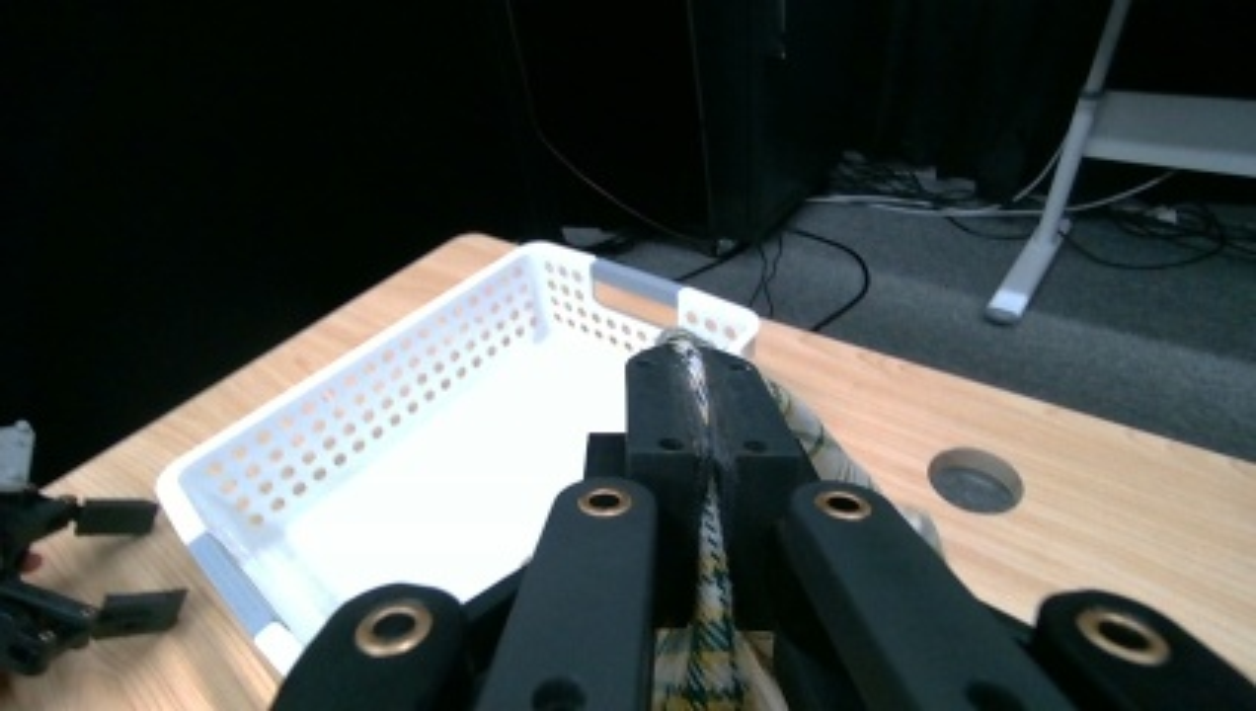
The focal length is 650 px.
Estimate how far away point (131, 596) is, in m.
0.35
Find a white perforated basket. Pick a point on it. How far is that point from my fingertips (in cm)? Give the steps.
Where the fingertips would meet: pixel (677, 392), depth ~ 11.2 cm
White perforated basket: pixel (386, 481), depth ~ 43.3 cm
Ahead = object depth - fingertip depth = 43.3 - 11.2 = 32.1 cm
Right of the fingertips ~ -17.0 cm
Down from the fingertips ~ 7.9 cm
Total distance = sqrt(ahead**2 + right**2 + down**2) = sqrt(32.1**2 + (-17.0)**2 + 7.9**2) = 37.2 cm
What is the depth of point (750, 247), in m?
1.76
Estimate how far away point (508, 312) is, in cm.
49.7
